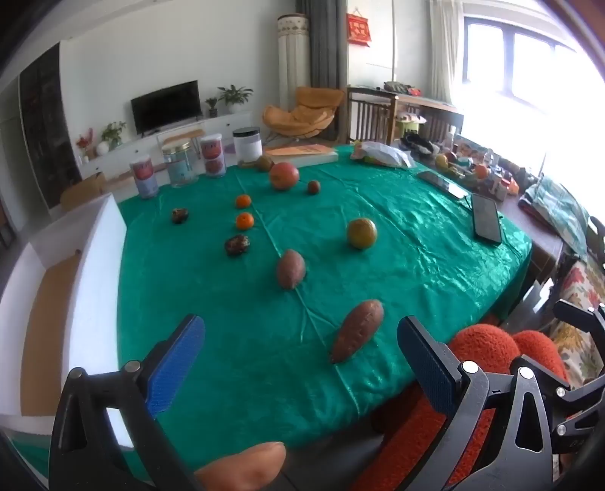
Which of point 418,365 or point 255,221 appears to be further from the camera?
point 255,221

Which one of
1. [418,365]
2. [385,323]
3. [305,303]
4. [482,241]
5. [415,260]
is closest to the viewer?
[418,365]

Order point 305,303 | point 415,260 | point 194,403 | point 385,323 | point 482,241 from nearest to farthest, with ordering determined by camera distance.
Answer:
point 194,403
point 385,323
point 305,303
point 415,260
point 482,241

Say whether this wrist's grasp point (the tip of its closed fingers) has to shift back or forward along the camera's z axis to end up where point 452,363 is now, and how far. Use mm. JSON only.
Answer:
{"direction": "back", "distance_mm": 65}

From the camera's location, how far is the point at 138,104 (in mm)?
1872

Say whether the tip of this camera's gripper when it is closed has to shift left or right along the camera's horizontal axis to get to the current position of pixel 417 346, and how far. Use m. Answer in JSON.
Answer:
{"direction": "right", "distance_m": 0.051}

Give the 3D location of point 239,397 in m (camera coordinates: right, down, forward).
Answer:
(-0.064, 0.156, 0.205)

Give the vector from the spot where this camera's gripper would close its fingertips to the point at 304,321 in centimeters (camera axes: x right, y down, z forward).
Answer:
(0.6, 5.4, 14.8)

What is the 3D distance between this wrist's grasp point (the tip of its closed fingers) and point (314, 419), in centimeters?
14.6

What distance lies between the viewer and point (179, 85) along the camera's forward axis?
199.5cm

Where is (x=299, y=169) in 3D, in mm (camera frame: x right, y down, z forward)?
(0, -230, 640)

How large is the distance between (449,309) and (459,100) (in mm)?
3452

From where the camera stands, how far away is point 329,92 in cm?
207.1

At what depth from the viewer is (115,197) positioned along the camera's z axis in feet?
6.022

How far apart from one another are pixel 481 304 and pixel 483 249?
159 millimetres

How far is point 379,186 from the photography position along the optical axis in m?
0.557

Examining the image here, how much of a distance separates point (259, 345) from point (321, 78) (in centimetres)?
291.8

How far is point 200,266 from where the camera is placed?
0.353 m

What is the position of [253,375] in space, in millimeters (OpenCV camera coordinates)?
(-50, 138, 225)

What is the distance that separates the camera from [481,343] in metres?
0.187

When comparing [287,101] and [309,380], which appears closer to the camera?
[309,380]

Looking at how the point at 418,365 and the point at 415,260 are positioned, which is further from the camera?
the point at 415,260

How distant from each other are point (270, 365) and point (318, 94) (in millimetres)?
2636

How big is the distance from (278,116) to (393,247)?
2087 millimetres

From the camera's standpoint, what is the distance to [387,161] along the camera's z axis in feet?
2.123

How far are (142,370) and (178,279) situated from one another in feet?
0.992

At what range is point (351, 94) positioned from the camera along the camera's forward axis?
2110 millimetres
